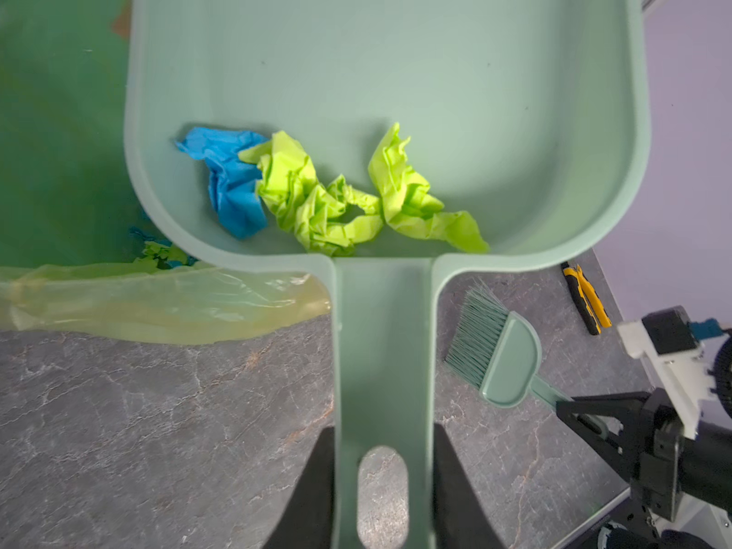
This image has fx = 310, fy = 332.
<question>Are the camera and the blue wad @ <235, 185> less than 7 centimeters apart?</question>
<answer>No.</answer>
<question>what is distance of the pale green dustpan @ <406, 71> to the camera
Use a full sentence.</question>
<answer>Relative to the camera, the pale green dustpan @ <406, 71> sits at a depth of 11 centimeters.</answer>
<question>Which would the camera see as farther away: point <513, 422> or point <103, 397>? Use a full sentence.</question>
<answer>When point <513, 422> and point <103, 397> are compared by camera distance, the farther is point <513, 422>.</answer>
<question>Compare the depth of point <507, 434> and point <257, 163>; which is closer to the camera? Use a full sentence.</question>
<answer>The nearer to the camera, of point <507, 434> and point <257, 163>, is point <257, 163>.</answer>
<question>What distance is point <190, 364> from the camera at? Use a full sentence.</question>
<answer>Point <190, 364> is at a depth of 37 centimeters.</answer>
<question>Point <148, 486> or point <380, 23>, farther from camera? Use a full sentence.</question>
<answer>Given point <148, 486> and point <380, 23>, the farther one from the lens is point <148, 486>.</answer>
